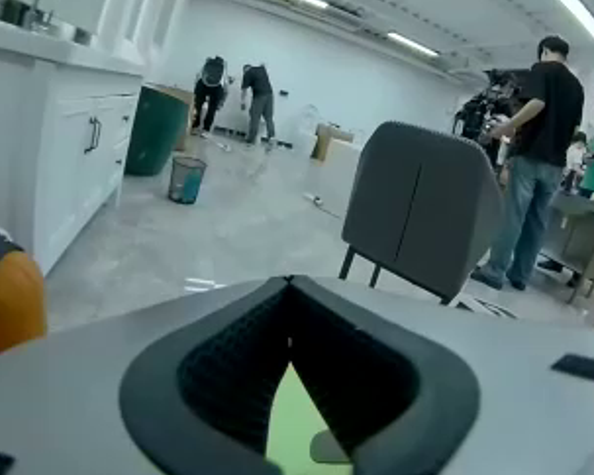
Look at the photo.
Query: Measure the straight-line distance from the tap at column 46, row 0 to the grey chair at column 420, row 212.
a: 1.94 metres b: 0.54 metres c: 0.28 metres d: 1.02 metres
Result: a: 1.94 metres
Query: Camera-to-tap at column 46, row 0 range?
a: 1.39 metres b: 0.85 metres
Result: b: 0.85 metres
Query: Say the depth of the spot at pixel column 347, row 116.
a: 16.00 metres b: 4.46 metres c: 8.45 metres
Result: b: 4.46 metres
Query: please estimate depth for the spot at pixel column 171, row 238
a: 2.94 metres b: 1.43 metres c: 12.40 metres d: 6.04 metres
Result: b: 1.43 metres
Query: Tell me how far into the scene the white counter at column 34, row 134 sits, measured from the camera.
a: 0.48 metres b: 0.23 metres c: 2.13 metres d: 1.01 metres
Result: a: 0.48 metres
